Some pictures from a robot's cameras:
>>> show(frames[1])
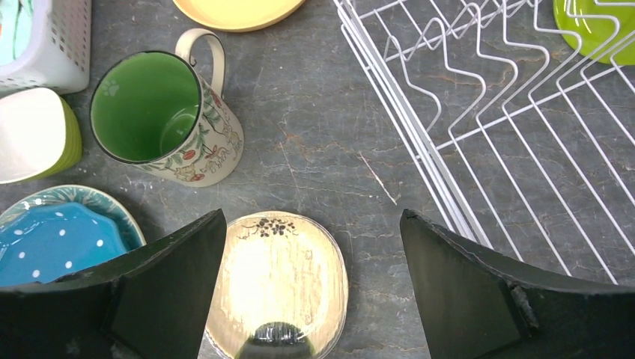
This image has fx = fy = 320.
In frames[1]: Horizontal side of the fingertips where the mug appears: left
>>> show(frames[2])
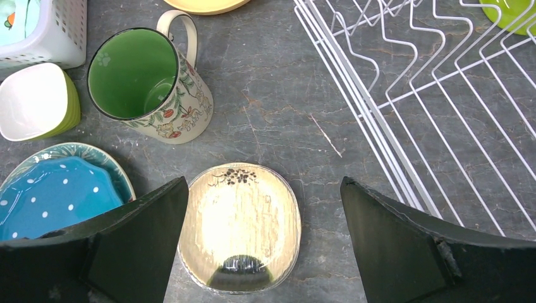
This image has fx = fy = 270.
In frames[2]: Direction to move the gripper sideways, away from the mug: right.
